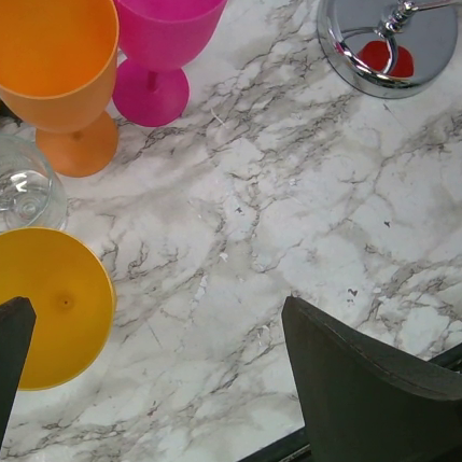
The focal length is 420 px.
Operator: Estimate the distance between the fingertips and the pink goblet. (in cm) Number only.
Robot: 17.7
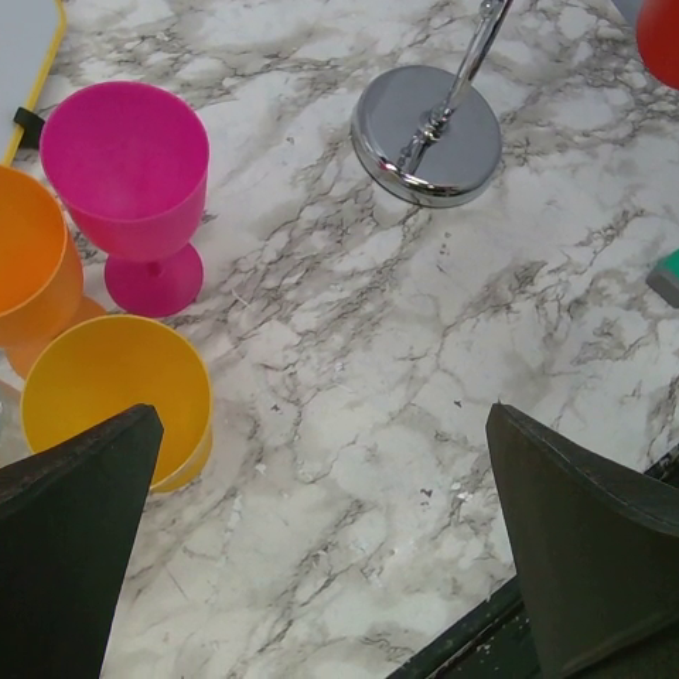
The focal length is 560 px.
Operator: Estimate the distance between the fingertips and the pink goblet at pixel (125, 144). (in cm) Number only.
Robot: 25.4
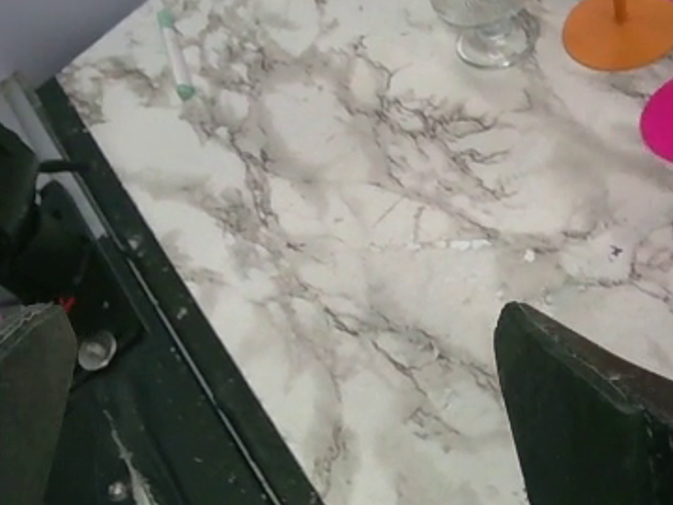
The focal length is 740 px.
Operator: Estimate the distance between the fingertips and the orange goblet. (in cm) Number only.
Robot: 41.3
